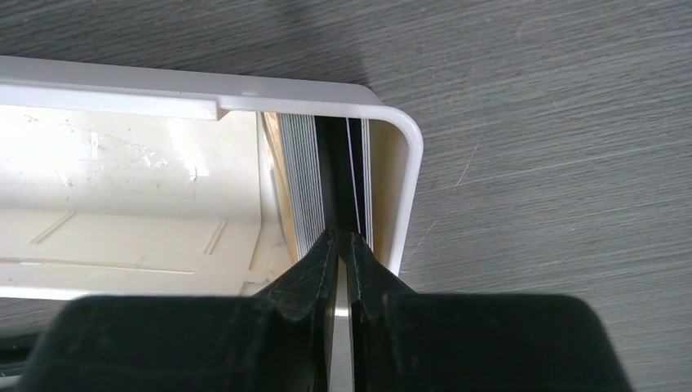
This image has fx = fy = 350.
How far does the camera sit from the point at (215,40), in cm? ~16 centimeters
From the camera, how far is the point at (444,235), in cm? ~22 centimeters
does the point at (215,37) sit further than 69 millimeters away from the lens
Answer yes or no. yes
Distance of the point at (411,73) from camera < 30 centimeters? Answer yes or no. yes
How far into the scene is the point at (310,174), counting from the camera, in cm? ~15 centimeters
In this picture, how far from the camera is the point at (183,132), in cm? ~18 centimeters
